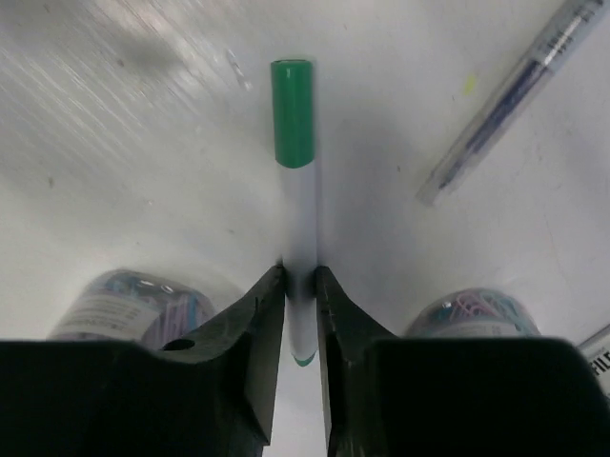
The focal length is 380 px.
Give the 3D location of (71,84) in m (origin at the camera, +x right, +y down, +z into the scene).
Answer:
(-0.074, -0.044, 0.113)

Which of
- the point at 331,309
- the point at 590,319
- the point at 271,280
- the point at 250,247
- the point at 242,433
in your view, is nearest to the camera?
the point at 242,433

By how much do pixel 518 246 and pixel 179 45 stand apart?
0.139 m

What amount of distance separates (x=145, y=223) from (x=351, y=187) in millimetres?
77

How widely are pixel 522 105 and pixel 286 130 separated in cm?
7.6

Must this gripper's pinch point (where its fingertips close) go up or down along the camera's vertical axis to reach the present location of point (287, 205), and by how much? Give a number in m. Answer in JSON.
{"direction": "up", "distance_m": 0.026}

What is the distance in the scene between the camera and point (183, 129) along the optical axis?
12.1 centimetres

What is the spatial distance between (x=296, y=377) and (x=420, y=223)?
0.099m

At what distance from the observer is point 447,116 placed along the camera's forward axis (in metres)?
0.120

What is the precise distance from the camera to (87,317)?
130mm

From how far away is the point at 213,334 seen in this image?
0.081m

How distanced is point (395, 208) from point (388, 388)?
0.110 metres

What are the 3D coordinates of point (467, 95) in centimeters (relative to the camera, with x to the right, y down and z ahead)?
(4.9, -4.1, 11.7)

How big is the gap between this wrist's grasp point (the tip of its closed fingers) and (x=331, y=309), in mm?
54

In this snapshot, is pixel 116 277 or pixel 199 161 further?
pixel 116 277

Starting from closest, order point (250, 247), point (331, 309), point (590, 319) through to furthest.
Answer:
point (331, 309) < point (250, 247) < point (590, 319)

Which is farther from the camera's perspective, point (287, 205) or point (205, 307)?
point (205, 307)

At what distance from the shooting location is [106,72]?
112 mm

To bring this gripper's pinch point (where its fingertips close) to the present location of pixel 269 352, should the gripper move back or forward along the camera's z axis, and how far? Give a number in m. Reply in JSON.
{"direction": "back", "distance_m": 0.051}

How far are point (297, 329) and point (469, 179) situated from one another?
0.093 m

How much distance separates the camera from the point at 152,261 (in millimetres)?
147

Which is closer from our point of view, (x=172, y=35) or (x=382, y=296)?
(x=172, y=35)

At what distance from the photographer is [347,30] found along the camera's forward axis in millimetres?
107

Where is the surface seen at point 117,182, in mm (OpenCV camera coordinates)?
(-68, -15, 130)

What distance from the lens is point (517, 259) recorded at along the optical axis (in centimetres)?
14.9

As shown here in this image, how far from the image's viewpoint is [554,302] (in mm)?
161

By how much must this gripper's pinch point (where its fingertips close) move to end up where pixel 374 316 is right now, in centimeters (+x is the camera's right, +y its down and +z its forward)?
(3.2, 2.1, 1.5)
